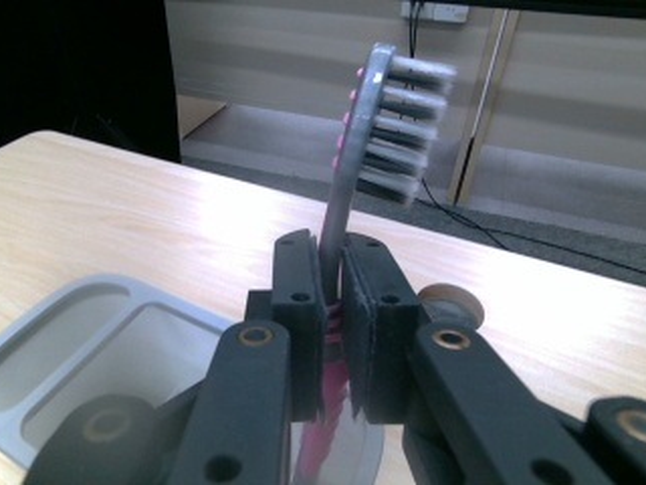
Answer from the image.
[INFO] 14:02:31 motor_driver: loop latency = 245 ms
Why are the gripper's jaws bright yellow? They aren't yellow; they're dark grey.
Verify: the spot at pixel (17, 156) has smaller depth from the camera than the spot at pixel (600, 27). Yes
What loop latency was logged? The logged loop latency was 245 ms.
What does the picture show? A dark gripper holds a pink and grey toothbrush upright above a light wooden table with a grey tray on it.
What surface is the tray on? A light wood-look table.
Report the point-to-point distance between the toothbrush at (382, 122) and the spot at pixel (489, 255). 31.9 centimetres
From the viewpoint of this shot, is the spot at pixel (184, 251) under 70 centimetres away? Yes
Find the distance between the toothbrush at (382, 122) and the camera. 9.1 centimetres
